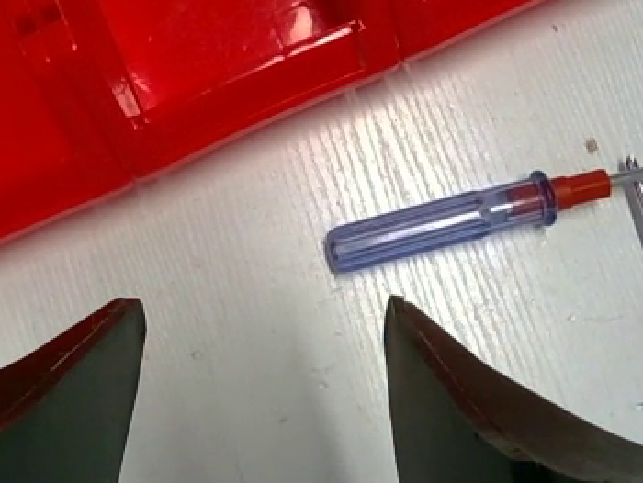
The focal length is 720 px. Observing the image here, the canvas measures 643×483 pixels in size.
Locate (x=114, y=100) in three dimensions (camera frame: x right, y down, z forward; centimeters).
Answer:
(-7.8, -5.3, 26.6)

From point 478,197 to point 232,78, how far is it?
114 mm

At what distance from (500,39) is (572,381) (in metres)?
0.15

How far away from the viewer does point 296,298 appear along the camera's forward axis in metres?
0.32

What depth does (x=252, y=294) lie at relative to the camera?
316 millimetres

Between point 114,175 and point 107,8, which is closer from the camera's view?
point 114,175

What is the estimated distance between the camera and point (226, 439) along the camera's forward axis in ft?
1.02

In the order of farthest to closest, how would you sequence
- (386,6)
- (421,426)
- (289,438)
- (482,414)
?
(289,438), (386,6), (421,426), (482,414)

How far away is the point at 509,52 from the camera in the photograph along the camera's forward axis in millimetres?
325

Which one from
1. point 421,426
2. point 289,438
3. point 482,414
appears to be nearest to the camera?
point 482,414

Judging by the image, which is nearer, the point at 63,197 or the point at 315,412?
the point at 63,197

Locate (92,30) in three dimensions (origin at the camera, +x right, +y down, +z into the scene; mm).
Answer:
(-92, -85, 284)

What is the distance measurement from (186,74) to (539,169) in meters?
0.16

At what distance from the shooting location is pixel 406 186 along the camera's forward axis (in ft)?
1.05

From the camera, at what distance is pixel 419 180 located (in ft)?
1.05

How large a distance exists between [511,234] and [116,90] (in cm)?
17.6

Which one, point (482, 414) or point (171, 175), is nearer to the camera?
point (482, 414)

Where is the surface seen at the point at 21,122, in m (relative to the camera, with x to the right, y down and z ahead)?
(-0.136, -0.054, 0.319)

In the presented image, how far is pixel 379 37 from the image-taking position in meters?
0.28

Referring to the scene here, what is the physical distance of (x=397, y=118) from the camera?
323mm

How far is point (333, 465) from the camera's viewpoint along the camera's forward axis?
0.31 metres

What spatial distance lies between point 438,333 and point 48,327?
0.791 feet

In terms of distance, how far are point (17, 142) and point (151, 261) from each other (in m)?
0.08
